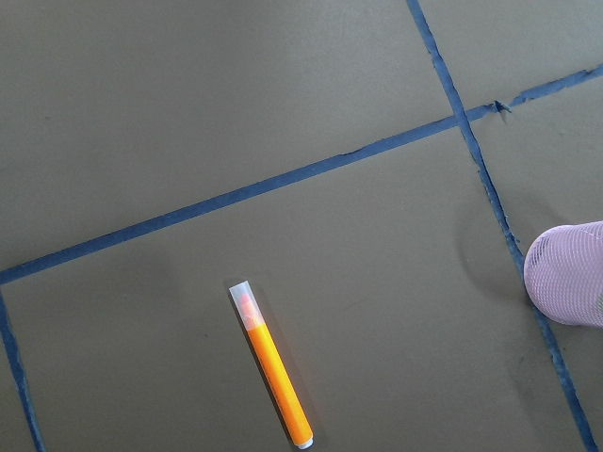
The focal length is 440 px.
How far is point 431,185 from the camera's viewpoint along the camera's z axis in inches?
14.37

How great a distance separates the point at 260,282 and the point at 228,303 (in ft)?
0.098

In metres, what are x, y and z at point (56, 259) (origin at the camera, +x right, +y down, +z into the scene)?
(-0.189, 0.024, 0.336)

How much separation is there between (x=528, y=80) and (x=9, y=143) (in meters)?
0.434

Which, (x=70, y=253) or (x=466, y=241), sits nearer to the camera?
(x=70, y=253)

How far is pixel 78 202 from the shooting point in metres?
0.343

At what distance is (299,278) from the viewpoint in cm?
34.9

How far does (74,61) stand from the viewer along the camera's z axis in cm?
35.6

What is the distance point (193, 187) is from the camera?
1.152ft

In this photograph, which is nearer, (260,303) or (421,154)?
(260,303)

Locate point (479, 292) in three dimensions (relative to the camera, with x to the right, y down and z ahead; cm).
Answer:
(14.5, 5.2, 35.8)

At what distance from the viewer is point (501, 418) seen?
1.139 ft

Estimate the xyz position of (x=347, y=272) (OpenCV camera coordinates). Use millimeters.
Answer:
(36, 35, 352)

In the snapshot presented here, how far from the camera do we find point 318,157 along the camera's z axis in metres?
0.361

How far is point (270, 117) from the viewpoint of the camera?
36.2cm

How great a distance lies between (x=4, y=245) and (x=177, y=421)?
7.46 inches

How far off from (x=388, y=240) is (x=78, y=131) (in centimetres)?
26.4

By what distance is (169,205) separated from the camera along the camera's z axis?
13.71 inches

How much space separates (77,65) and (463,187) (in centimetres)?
33.2

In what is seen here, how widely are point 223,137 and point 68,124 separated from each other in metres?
0.124
